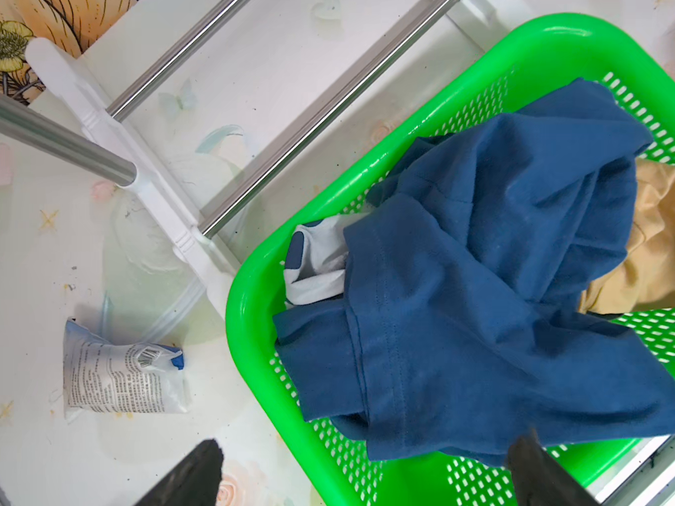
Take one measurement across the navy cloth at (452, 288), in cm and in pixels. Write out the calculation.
Physical size ≈ 24.7 cm
Opposite edges: (274, 321), (624, 257)
Apparent size = √((624 − 274)² + (321 − 257)²) = 356 px
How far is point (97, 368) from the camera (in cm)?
31.6
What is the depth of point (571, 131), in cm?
18.6
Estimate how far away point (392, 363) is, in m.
0.22
